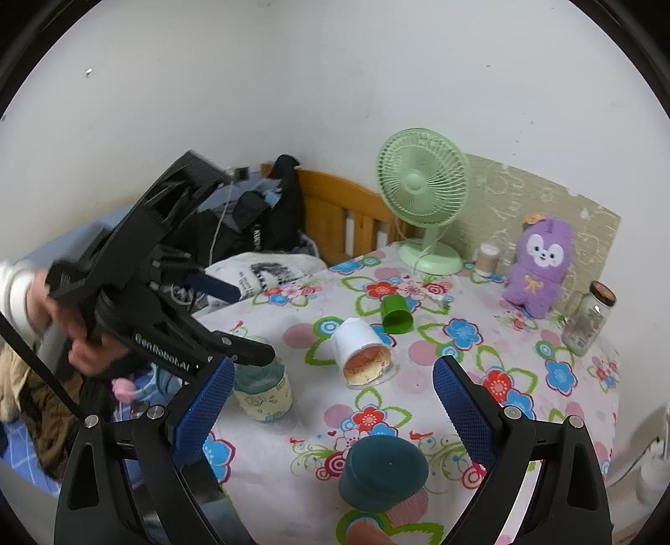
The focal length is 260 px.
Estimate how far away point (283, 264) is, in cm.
80.4
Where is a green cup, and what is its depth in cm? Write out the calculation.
Location: (392, 324)
Edges: (395, 293), (398, 334)
Size in pixels = √((398 - 395)² + (334 - 293)²) = 41 px
Real size ≈ 7.0 cm
Depth = focal length · real size / size in pixels = 260 · 7.0 / 41 = 44.4 cm
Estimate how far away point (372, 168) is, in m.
0.807
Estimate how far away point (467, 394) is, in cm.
8.1
